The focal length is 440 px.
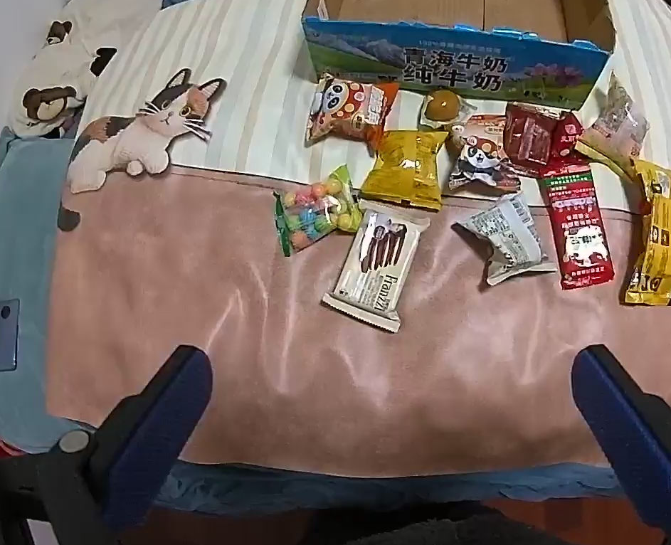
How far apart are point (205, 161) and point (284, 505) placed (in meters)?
0.518

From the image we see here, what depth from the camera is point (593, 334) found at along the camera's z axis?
393 mm

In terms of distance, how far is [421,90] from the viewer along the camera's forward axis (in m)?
0.471

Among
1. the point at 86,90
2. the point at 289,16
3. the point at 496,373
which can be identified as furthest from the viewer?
the point at 86,90

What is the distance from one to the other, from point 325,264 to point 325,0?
315mm

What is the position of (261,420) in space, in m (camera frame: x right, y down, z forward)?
(-0.077, 0.150, 0.422)

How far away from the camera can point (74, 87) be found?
868 millimetres

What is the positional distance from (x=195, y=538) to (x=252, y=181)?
43.64 inches

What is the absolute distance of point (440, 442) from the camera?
41.4 centimetres

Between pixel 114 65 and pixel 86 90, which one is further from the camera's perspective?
pixel 86 90

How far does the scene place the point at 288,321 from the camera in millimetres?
436

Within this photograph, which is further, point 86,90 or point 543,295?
point 86,90

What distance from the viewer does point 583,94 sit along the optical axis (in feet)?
1.341

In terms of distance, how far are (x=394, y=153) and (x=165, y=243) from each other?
10.52 inches

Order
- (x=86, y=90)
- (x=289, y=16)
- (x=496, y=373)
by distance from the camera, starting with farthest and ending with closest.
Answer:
(x=86, y=90) > (x=289, y=16) > (x=496, y=373)

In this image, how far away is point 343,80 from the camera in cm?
47.5

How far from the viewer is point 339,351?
0.425m

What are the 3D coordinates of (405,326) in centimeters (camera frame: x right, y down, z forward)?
(6.8, 5.4, 42.4)

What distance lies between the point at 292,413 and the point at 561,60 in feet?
1.489

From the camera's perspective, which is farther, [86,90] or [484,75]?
[86,90]

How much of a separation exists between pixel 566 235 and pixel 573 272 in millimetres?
41

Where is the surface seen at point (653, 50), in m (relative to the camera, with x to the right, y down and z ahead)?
(0.431, -0.295, 0.421)

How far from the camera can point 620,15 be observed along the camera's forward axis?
443 millimetres
